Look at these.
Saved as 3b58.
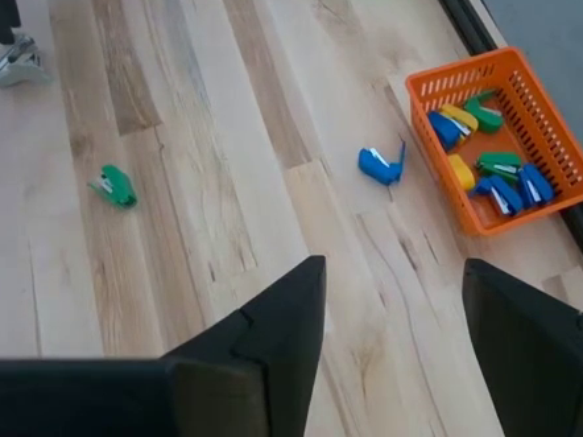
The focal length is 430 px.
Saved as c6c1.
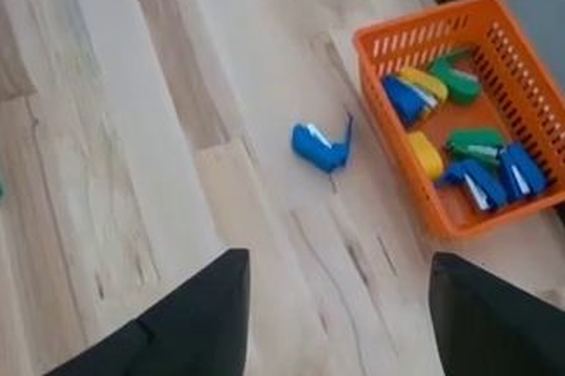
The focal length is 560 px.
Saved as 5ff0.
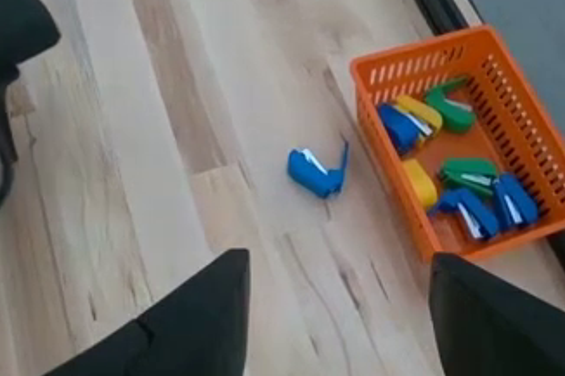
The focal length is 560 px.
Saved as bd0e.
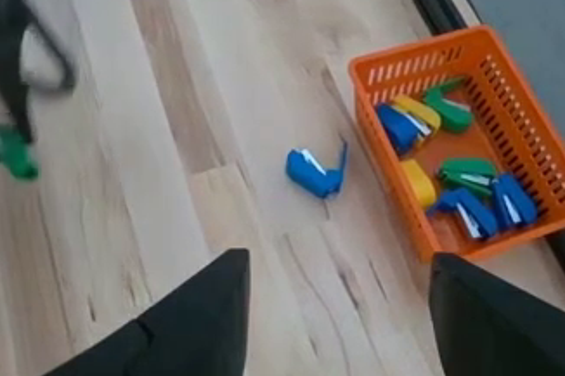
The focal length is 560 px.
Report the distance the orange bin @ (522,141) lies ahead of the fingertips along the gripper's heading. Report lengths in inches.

Roughly 11.0 in.

